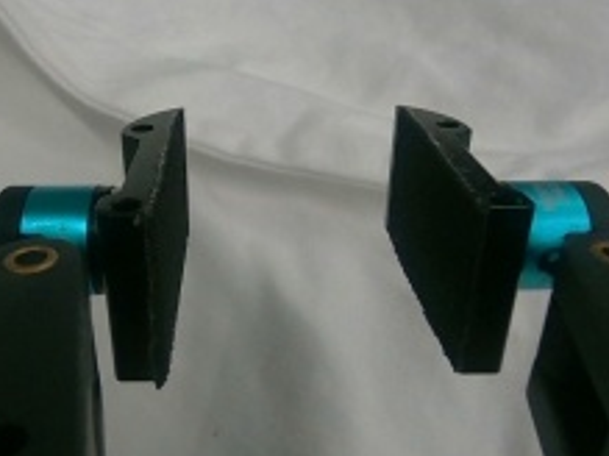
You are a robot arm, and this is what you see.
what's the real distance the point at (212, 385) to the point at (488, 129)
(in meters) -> approximately 0.105 meters
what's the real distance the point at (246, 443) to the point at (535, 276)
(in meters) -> approximately 0.071 meters
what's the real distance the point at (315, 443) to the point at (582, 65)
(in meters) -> approximately 0.144 meters
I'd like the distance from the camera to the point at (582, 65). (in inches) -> approximately 7.7 inches
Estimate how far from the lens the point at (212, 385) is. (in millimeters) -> approximately 133 millimeters
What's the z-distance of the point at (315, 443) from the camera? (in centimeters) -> approximately 13.1 centimeters
